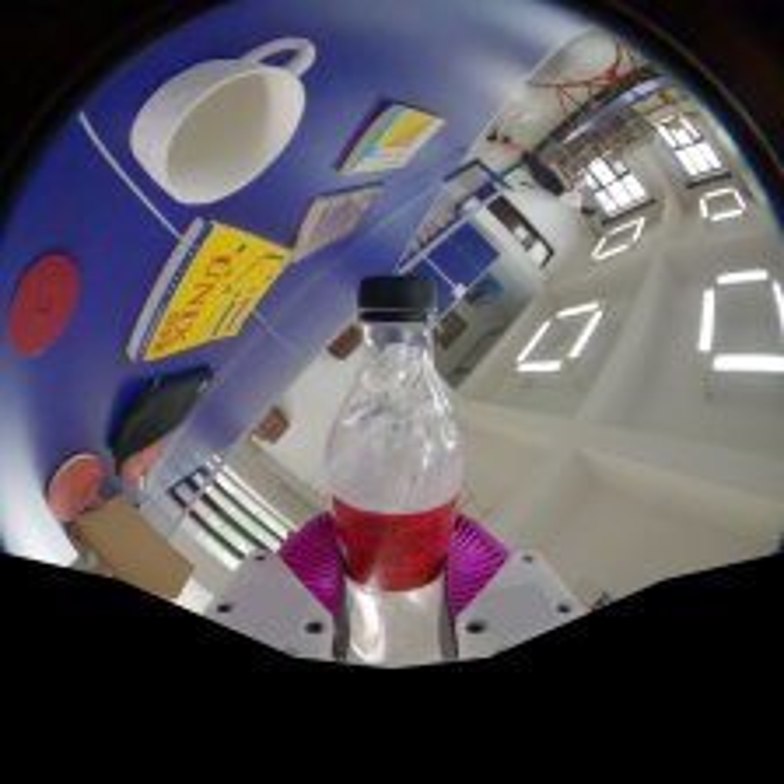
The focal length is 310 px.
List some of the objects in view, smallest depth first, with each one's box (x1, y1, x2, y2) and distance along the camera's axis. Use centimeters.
1. yellow book: [126, 217, 290, 360], 31.0 cm
2. yellow book: [340, 105, 444, 175], 34.5 cm
3. table tennis paddle: [108, 368, 214, 483], 38.8 cm

